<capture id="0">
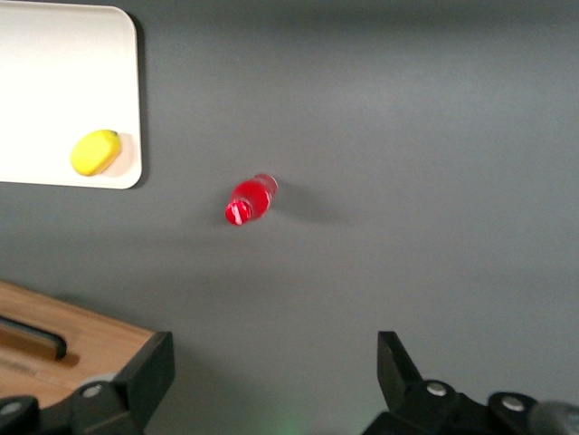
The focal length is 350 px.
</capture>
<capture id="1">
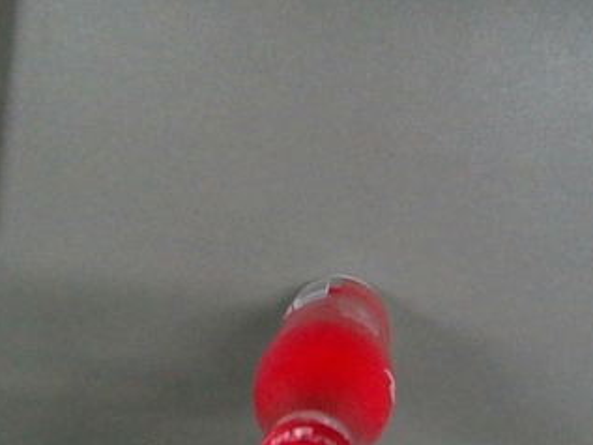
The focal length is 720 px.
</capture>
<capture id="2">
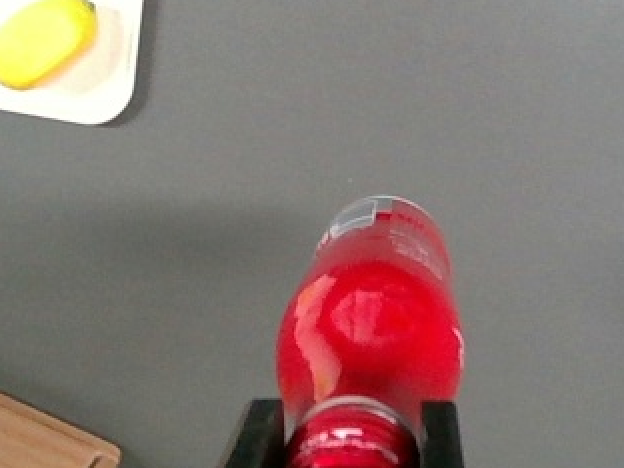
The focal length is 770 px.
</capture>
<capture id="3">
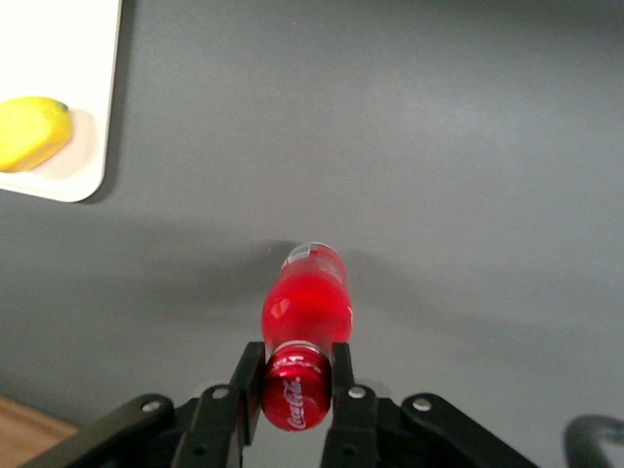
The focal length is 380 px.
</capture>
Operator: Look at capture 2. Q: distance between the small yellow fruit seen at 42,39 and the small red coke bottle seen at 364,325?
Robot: 435 mm
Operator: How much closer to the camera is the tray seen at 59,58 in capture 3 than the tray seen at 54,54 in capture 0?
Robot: 189 mm
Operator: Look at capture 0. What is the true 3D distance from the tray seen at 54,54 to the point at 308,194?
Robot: 441 mm
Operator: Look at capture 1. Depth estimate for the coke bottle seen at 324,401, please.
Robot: 219 mm
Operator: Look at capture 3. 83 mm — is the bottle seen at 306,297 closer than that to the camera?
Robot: no
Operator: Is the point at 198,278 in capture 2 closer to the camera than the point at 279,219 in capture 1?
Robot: no
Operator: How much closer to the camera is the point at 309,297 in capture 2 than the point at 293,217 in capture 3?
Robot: 176 mm
